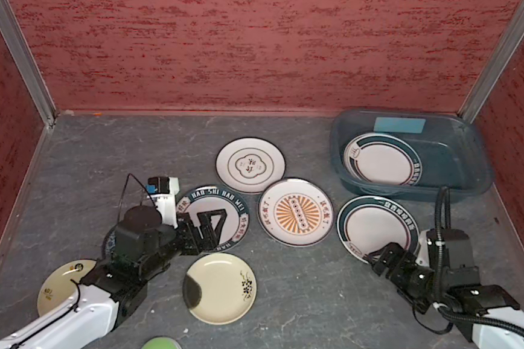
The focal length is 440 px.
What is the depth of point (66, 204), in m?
1.047
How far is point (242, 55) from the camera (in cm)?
112.5
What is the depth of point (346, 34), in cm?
108.1
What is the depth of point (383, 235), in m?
0.999
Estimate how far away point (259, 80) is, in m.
1.190
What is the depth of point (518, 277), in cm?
98.9
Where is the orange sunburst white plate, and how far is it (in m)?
(291, 209), 1.036 m
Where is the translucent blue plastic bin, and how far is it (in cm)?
(457, 165), 113.7 cm
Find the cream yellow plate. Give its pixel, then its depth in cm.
(229, 286), 91.7 cm
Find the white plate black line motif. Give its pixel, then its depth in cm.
(250, 163), 112.6 cm
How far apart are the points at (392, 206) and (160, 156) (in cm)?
59.5
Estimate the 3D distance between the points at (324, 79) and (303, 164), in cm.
24.3
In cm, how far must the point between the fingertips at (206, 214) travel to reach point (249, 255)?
18.1
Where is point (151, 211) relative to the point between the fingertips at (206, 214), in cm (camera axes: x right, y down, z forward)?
-7.2, -2.7, -17.2
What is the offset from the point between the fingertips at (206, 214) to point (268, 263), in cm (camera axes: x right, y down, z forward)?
12.9, 12.3, 10.7
